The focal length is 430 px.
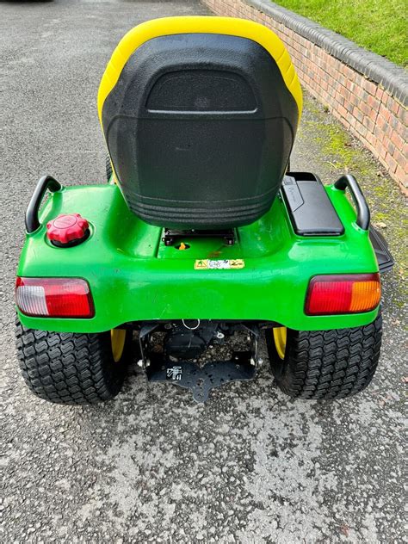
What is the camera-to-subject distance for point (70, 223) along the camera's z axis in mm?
1450

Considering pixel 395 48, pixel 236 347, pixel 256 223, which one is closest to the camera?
pixel 256 223

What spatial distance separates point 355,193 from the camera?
1.54 meters

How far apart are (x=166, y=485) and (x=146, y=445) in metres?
0.19

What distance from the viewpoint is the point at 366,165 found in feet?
12.2

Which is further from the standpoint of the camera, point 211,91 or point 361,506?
point 361,506

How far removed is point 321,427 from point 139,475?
0.76 m

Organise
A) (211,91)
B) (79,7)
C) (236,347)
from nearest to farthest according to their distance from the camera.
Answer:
(211,91), (236,347), (79,7)

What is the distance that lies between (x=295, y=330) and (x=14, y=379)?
130 centimetres

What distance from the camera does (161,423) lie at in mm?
1808

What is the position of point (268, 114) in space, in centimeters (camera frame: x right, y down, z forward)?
(17, -40, 111)

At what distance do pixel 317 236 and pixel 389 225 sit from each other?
1822 millimetres

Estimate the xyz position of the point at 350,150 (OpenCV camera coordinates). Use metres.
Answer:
(1.34, -1.11, 3.96)

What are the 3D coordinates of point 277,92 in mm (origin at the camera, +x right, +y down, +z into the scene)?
(188, -459, 1107)

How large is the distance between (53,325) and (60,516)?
0.67 meters

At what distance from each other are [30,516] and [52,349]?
57 cm

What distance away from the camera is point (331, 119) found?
178 inches

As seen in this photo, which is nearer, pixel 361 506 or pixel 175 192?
pixel 175 192

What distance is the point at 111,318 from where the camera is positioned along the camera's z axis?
1437 mm

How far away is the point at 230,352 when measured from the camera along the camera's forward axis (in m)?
2.08

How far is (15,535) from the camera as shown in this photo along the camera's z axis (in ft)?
4.76

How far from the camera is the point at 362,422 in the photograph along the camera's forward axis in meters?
1.81

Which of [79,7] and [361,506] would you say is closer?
[361,506]
